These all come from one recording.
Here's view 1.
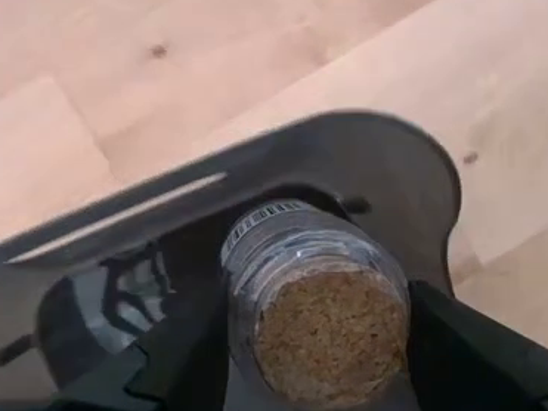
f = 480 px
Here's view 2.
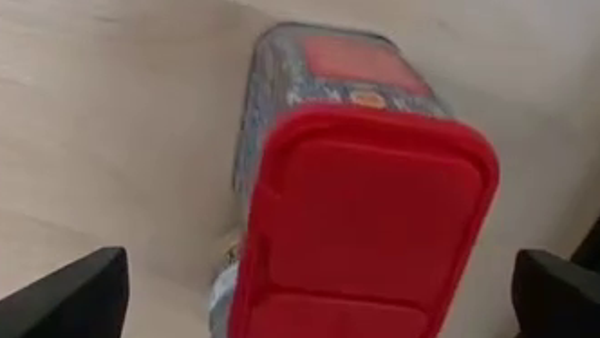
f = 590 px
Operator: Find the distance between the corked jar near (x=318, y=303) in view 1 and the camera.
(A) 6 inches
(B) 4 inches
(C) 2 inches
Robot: (B)
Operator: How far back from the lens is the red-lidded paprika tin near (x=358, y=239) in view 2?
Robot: 5 inches
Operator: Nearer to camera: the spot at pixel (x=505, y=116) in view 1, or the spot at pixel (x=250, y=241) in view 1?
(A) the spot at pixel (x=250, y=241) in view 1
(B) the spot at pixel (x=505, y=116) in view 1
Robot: (A)
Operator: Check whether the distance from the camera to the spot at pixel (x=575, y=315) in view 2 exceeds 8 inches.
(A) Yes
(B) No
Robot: (B)
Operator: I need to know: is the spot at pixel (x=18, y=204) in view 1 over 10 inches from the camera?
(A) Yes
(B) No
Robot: (B)
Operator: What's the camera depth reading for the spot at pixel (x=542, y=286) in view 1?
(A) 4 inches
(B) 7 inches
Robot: (B)
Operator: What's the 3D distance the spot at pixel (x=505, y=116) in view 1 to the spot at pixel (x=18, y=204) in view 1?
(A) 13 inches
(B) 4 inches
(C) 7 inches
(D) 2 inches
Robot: (C)
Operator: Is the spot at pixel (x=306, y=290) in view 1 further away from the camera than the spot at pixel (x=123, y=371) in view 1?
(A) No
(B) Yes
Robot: (B)
